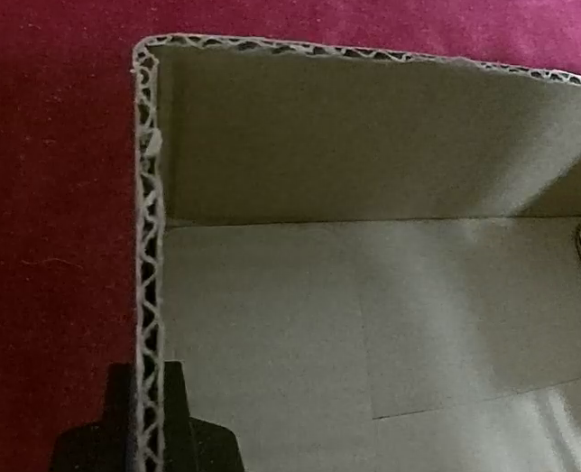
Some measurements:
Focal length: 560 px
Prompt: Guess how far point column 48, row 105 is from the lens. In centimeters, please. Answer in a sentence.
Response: The camera is separated from point column 48, row 105 by 14.8 centimeters.

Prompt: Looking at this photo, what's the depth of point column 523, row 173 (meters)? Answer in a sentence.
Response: The depth of point column 523, row 173 is 0.145 meters.

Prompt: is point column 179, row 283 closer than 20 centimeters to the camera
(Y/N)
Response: Y.

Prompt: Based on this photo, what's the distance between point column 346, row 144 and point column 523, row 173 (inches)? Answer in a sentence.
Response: Point column 346, row 144 and point column 523, row 173 sit about 2.3 inches from each other.

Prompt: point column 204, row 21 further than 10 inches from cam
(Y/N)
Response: N.

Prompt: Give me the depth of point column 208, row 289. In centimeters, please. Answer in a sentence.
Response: Point column 208, row 289 has a depth from the camera of 13.8 centimeters.

